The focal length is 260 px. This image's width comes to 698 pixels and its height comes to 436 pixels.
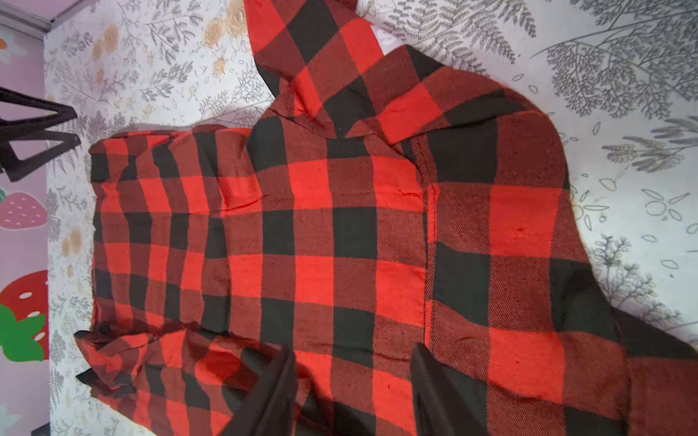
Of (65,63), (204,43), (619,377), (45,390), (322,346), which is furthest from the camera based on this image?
(45,390)

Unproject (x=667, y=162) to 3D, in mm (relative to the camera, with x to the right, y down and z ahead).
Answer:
(178, -29, 143)

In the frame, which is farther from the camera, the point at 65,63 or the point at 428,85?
the point at 65,63

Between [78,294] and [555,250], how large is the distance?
0.651m

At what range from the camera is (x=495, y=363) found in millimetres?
169

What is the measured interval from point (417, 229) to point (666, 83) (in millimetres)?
158

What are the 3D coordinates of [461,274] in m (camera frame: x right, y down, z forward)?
(0.074, 0.035, 0.174)

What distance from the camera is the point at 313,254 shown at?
0.240m

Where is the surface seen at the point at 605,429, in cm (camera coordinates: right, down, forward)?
(14.0, 10.7, 14.5)

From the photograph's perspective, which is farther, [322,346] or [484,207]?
[322,346]

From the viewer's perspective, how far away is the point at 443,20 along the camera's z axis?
0.192m

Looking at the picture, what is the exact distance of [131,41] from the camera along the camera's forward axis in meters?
0.364

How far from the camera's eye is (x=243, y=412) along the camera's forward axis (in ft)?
0.219

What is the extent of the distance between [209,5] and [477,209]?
353 mm

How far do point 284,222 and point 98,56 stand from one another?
427mm

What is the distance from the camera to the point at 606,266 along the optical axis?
0.157m

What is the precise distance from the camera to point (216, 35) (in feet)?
0.960

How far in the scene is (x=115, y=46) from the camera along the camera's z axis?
381 mm

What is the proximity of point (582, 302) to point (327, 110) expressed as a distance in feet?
0.710

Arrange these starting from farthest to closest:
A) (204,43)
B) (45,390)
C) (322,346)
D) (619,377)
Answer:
(45,390)
(204,43)
(322,346)
(619,377)

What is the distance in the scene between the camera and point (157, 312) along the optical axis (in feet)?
1.097

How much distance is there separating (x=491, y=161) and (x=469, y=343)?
4.39 inches

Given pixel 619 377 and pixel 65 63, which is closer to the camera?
pixel 619 377
